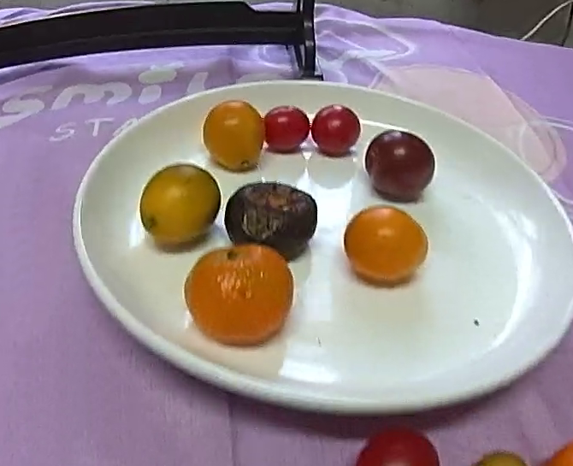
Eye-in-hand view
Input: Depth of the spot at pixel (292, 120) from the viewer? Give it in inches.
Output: 12.8 inches
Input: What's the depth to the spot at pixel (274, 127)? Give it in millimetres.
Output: 325 millimetres
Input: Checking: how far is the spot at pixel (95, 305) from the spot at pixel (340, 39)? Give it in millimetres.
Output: 376 millimetres
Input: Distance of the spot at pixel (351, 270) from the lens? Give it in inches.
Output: 10.1 inches
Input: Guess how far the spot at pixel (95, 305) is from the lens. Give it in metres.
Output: 0.235 metres
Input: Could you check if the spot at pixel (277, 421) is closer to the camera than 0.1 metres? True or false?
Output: false
